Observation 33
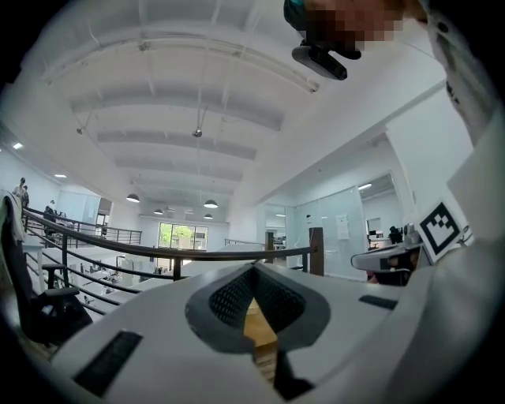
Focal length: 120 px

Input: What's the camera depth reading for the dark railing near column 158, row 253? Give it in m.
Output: 0.81 m
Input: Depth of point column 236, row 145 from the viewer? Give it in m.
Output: 3.75 m
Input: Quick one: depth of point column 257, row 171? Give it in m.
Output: 3.81 m
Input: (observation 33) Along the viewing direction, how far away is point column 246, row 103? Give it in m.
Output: 2.24 m
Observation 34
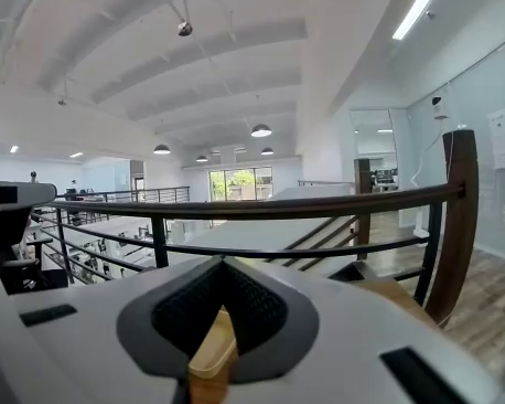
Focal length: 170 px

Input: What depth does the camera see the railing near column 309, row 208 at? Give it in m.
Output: 0.66 m
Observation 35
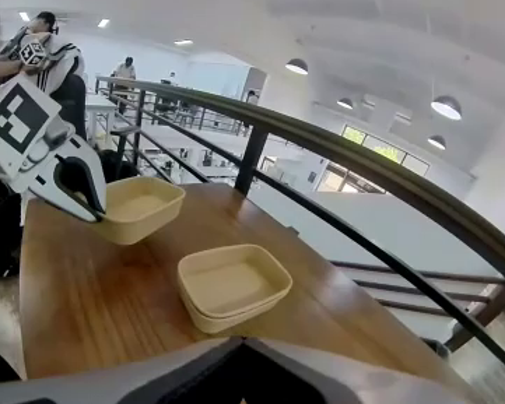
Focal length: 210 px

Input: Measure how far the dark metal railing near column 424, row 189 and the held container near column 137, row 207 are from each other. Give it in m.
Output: 0.66 m
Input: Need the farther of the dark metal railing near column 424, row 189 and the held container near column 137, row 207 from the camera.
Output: the dark metal railing
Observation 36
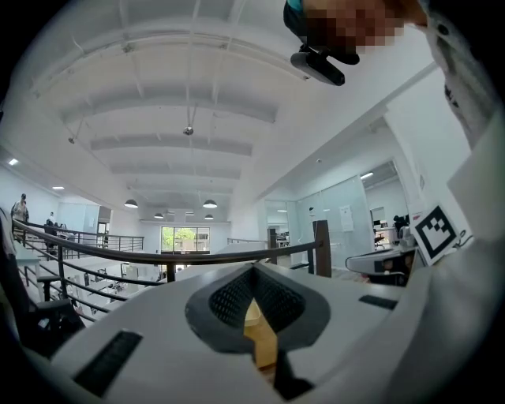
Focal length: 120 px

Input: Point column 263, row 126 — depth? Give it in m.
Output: 2.90 m
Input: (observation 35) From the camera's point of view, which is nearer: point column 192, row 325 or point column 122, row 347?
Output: point column 122, row 347
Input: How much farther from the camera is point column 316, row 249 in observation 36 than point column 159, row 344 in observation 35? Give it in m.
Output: 1.23 m
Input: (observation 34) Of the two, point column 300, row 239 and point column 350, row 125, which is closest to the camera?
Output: point column 300, row 239
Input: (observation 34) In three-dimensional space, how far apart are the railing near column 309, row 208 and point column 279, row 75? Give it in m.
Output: 4.77 m
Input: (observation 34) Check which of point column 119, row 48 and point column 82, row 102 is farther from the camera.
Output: point column 82, row 102
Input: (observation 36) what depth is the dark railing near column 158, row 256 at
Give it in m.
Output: 0.74 m
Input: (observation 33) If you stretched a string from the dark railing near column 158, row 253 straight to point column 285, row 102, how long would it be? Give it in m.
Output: 3.39 m
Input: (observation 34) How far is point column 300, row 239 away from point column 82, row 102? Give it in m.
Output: 6.53 m
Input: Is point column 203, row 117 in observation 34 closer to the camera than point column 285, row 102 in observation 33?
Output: nope
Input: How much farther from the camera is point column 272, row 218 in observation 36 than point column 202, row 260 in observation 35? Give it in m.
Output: 4.68 m
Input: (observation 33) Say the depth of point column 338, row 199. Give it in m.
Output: 3.30 m
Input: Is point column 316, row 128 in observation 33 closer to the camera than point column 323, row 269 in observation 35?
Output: nope
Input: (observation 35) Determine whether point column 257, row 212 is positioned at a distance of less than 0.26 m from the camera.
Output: nope
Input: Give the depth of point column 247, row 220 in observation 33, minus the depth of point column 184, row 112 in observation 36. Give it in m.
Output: 2.60 m
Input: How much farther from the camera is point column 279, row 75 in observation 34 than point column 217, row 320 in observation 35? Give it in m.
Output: 3.63 m
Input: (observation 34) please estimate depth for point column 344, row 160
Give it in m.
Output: 3.13 m
